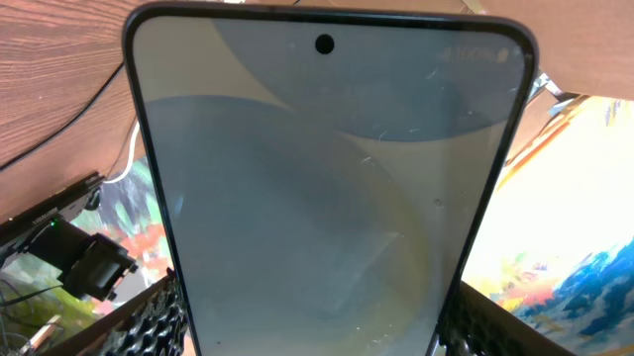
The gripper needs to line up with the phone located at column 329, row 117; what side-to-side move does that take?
Right: 0.3 cm.
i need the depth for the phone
Around 6.7 cm.
